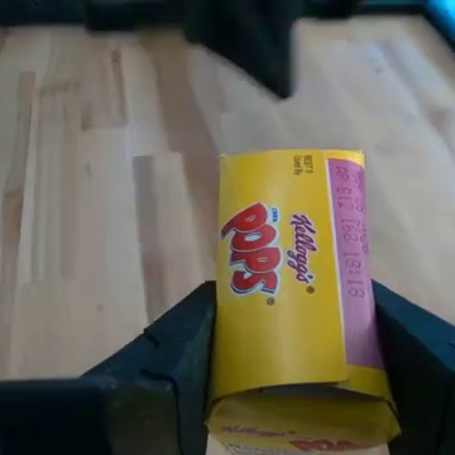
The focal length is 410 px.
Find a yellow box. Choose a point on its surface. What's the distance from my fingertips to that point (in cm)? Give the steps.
Where the fingertips would meet: pixel (293, 298), depth ≈ 10.9 cm
Yellow box: pixel (302, 400), depth ≈ 8.3 cm
Ahead = object depth − fingertip depth = 8.3 − 10.9 = -2.6 cm
Right of the fingertips ≈ -0.1 cm
Down from the fingertips ≈ 1.6 cm
Distance = √(ahead² + right² + down²) = √((-2.6)² + (-0.1)² + 1.6²) = 3.1 cm
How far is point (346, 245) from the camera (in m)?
0.098
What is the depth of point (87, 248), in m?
0.309
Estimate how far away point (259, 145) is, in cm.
39.0
